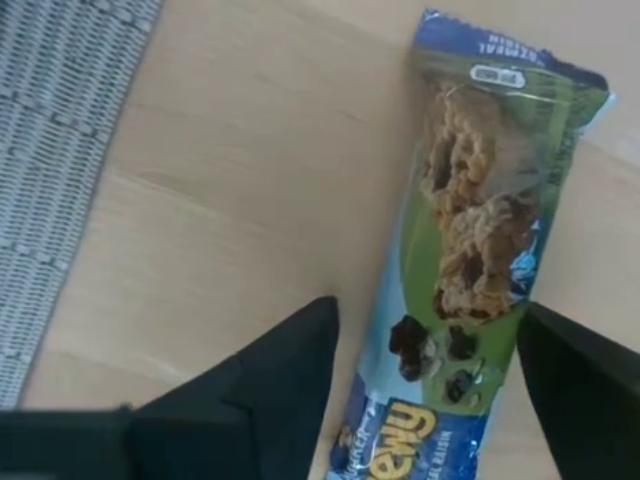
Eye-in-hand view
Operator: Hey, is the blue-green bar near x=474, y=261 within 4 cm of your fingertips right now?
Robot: Yes
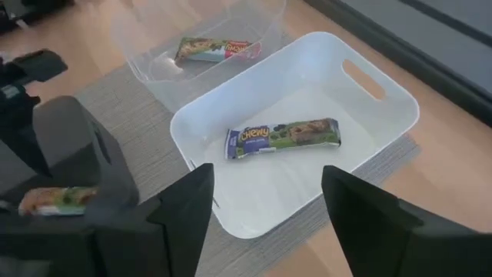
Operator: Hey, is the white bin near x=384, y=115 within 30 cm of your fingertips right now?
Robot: Yes
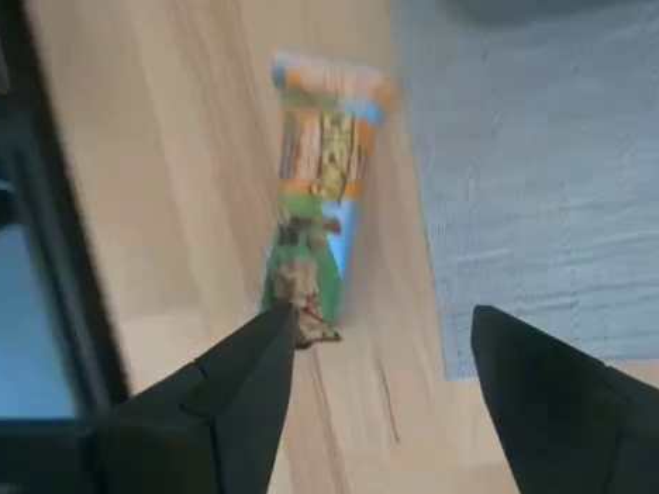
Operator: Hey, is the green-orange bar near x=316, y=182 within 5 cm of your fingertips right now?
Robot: No
